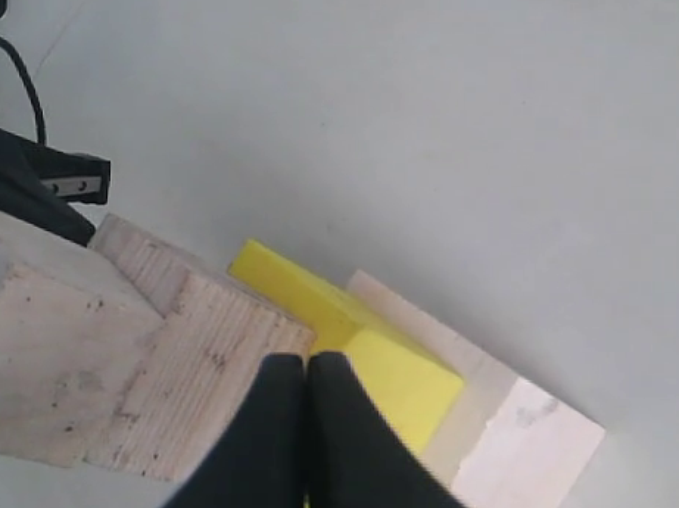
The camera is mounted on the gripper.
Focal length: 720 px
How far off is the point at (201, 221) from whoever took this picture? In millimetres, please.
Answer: Looks like 486mm.
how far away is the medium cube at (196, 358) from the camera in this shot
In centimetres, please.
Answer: Its depth is about 17.9cm.
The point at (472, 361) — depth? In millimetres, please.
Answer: The depth is 237mm.
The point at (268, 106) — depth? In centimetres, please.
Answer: That's 48.8cm.
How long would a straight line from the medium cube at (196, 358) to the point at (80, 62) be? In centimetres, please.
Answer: It comes to 59.8cm.
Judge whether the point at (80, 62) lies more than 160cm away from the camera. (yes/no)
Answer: no
